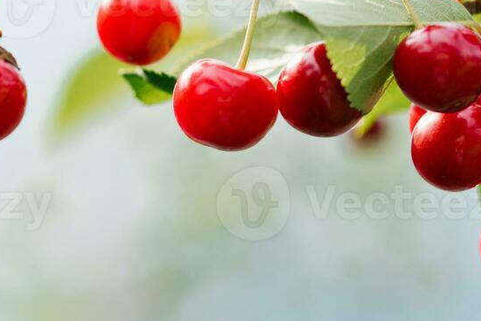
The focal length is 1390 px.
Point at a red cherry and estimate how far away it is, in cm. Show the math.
Pixel: (224, 104)
Edges: (174, 90), (276, 120)
Span in pixels = √((276 - 174)² + (120 - 90)²) = 106 px
True span ≈ 2.2 cm
Depth = focal length × true span / span in pixels = 1390 × 2.2 / 106 = 28.8 cm
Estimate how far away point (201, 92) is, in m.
0.29
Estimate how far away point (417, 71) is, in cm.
27.7
